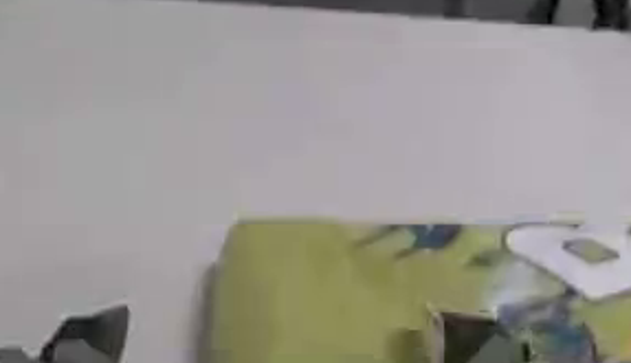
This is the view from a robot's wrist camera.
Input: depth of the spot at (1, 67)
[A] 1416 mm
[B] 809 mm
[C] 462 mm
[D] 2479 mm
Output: C
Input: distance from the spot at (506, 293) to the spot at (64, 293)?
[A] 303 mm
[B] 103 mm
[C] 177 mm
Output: C
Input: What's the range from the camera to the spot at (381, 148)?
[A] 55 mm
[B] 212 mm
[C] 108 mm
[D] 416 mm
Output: D
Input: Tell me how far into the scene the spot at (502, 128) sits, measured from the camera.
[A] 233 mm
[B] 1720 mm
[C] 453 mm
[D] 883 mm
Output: C
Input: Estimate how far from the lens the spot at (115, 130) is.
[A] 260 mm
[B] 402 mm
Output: B
